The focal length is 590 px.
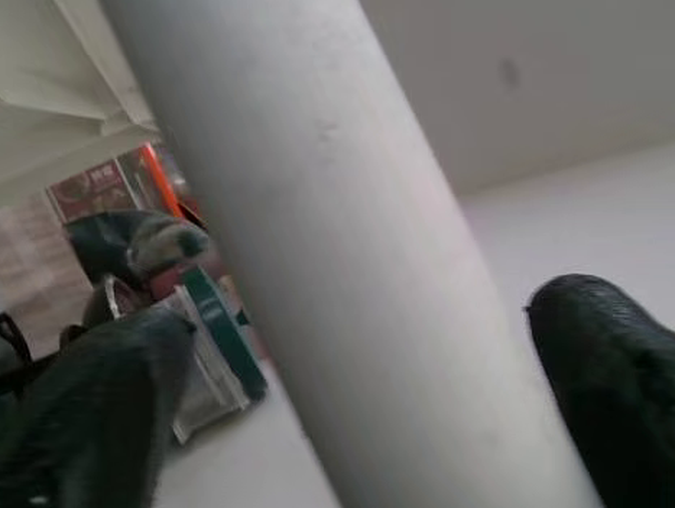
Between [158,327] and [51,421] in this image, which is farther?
[158,327]

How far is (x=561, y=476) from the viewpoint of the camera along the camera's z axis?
0.07 m

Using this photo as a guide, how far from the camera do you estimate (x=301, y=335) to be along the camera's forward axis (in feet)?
0.21

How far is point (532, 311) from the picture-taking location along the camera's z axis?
0.316 ft

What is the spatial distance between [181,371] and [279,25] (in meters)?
0.06

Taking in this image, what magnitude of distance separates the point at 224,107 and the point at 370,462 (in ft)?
0.14

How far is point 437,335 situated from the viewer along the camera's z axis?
0.06m

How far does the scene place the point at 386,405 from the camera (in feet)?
0.21

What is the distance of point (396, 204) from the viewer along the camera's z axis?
63 mm

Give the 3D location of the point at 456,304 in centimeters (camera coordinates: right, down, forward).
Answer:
(1.3, 0.6, 6.5)

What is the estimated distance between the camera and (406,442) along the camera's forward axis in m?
0.06

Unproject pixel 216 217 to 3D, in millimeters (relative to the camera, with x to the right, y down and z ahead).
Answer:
(-14, -4, 69)

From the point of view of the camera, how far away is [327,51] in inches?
2.48

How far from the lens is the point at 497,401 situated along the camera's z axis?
6.5cm

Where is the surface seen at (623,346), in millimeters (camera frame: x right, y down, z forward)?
(34, 11, 72)

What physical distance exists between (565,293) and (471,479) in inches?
1.49
